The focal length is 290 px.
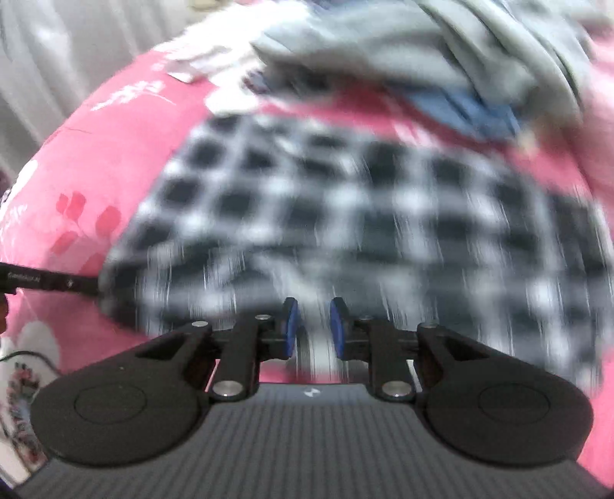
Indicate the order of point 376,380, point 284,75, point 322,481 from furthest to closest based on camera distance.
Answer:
point 284,75
point 376,380
point 322,481

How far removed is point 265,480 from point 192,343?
0.168 feet

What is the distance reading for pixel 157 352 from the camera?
2.87 inches

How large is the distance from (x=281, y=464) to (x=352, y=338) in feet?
0.209

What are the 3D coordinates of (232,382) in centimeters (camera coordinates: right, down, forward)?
(-1.9, 2.8, 6.1)

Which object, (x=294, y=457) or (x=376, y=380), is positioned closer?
(x=294, y=457)

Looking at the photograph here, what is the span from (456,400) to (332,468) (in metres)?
0.031

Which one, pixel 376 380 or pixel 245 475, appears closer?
pixel 245 475

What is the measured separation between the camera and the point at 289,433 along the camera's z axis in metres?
0.045

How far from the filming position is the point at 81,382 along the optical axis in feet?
0.158

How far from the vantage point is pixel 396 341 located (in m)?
0.085

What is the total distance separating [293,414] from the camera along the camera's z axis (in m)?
0.051

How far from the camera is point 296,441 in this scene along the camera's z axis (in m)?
0.044

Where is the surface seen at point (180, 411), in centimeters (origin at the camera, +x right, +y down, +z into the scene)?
(-2.7, 3.0, 4.7)

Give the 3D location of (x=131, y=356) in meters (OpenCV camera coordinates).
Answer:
(-0.049, 0.026, 0.063)

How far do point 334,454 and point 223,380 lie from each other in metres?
0.033

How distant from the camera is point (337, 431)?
0.046m

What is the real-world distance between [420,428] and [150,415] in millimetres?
53

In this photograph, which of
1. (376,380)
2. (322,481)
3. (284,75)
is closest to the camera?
(322,481)

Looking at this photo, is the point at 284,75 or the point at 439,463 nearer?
the point at 439,463

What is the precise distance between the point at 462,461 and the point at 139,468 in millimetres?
56

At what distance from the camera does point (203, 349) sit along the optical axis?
79 millimetres

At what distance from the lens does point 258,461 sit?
0.127 feet
